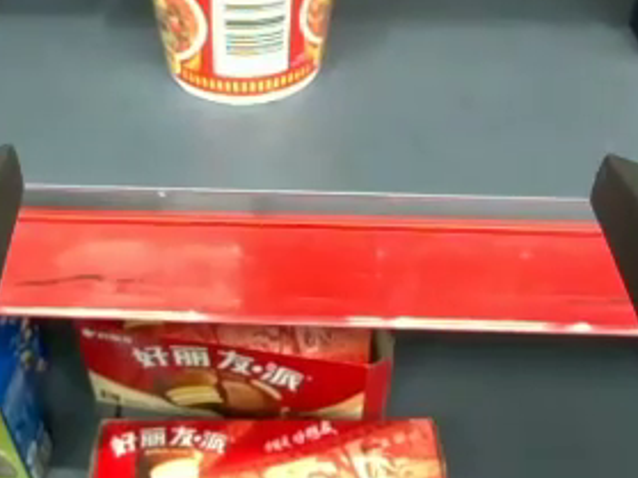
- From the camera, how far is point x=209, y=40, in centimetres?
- 28.5 centimeters
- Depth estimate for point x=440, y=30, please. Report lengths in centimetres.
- 35.5 centimeters
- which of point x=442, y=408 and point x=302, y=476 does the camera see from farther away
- point x=442, y=408
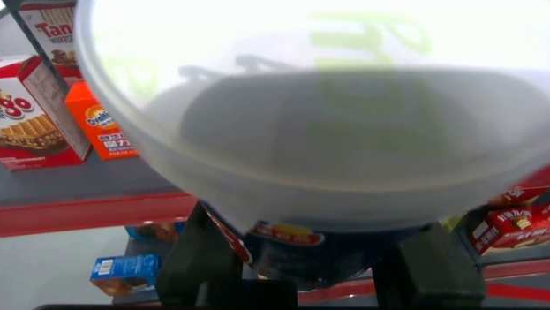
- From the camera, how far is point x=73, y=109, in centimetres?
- 33.3 centimeters
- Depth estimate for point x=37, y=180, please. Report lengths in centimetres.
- 37.2 centimeters
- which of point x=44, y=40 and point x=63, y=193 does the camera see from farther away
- point x=44, y=40
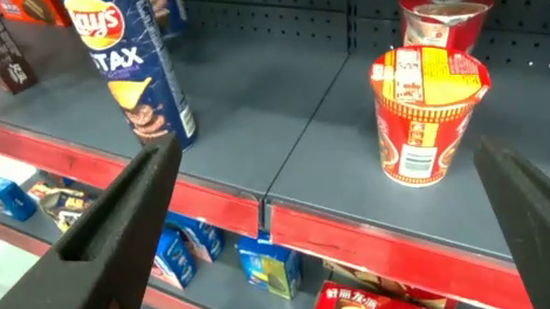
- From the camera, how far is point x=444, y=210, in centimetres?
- 34.5 centimeters
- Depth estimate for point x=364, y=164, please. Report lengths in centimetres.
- 40.0 centimeters
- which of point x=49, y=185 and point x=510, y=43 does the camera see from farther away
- point x=49, y=185
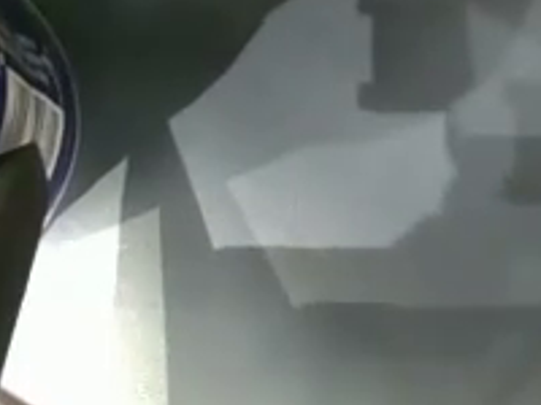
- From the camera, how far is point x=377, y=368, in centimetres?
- 18.7 centimeters
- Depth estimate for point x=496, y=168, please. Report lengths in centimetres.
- 19.3 centimeters
